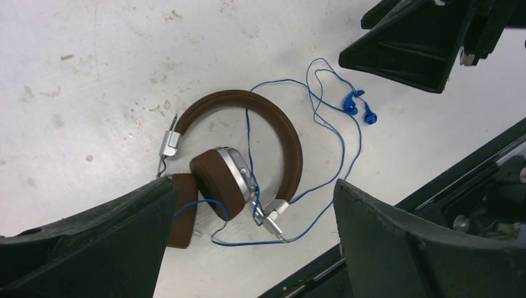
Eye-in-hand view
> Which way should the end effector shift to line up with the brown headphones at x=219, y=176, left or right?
left
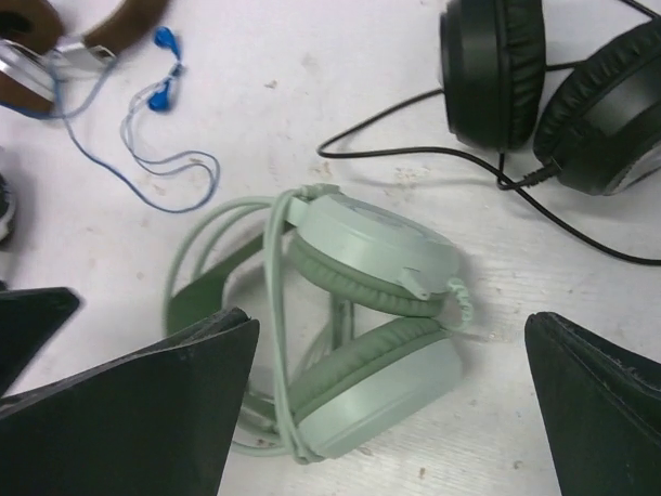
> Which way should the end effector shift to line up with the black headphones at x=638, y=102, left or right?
right
